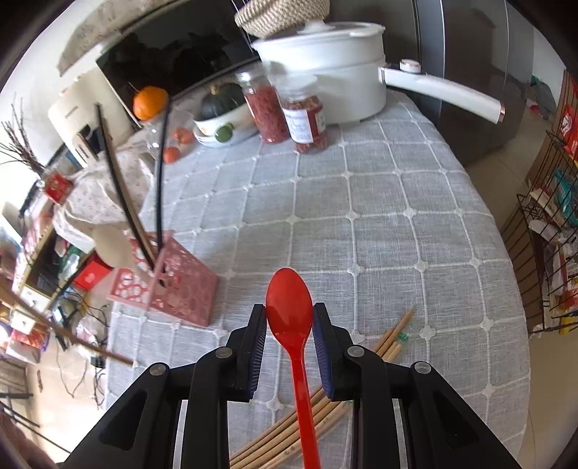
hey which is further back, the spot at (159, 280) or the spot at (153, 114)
The spot at (153, 114).
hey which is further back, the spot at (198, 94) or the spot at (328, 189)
The spot at (198, 94).
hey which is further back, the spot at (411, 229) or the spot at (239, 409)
The spot at (411, 229).
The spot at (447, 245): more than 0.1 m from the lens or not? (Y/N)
Y.
